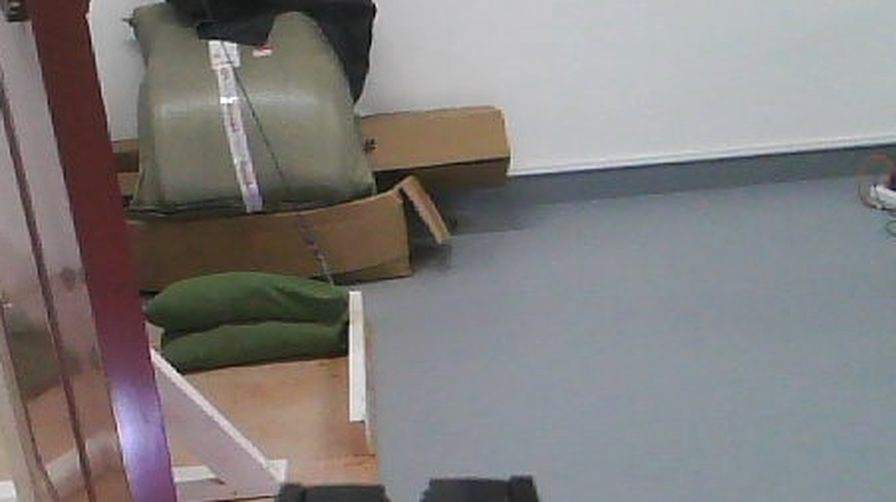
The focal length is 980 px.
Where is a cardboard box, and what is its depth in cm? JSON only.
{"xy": [446, 145], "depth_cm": 287.5}
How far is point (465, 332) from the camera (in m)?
2.37
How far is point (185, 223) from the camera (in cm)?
261.1
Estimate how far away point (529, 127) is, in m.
3.18
